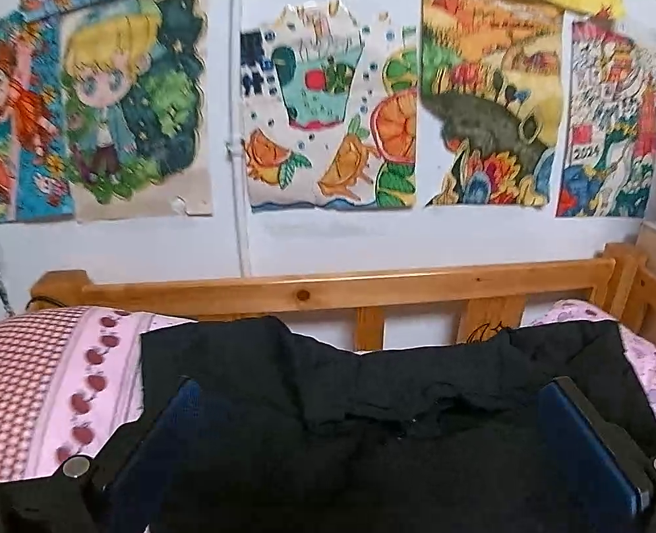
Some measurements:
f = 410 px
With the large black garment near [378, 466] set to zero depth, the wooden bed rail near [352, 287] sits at 342 millimetres.
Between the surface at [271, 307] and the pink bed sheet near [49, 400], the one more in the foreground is the pink bed sheet near [49, 400].
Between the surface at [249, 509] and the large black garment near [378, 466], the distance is 102 millimetres.
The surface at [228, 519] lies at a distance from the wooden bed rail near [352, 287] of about 423 millimetres.
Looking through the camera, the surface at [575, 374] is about 359 millimetres away.
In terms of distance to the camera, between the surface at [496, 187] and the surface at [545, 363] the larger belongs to the surface at [496, 187].
